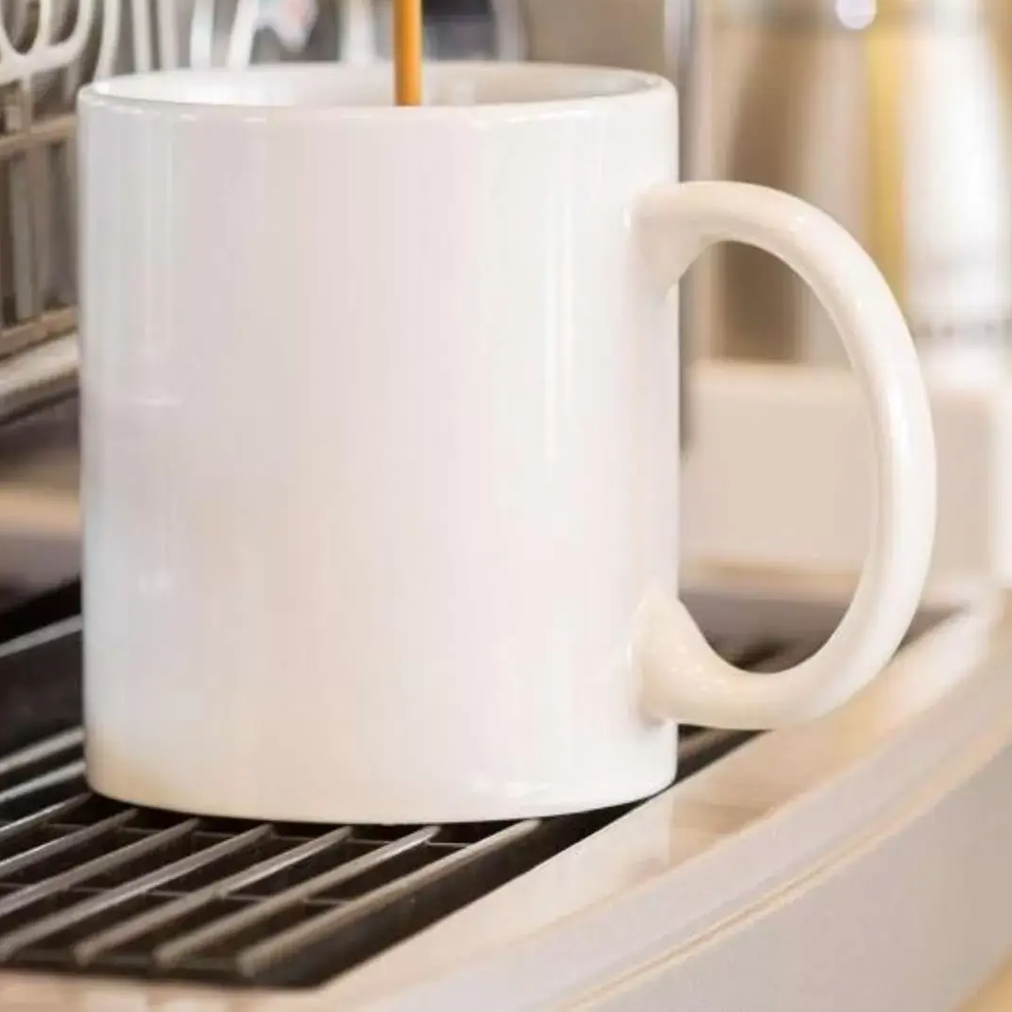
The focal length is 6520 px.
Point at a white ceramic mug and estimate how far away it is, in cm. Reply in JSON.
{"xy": [423, 443], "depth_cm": 89.1}
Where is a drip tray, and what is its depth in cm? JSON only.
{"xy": [298, 905], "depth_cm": 86.0}
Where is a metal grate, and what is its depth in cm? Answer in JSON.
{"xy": [119, 859], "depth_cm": 89.1}
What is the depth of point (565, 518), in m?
0.901
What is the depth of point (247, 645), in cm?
89.9
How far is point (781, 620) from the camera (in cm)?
103.2
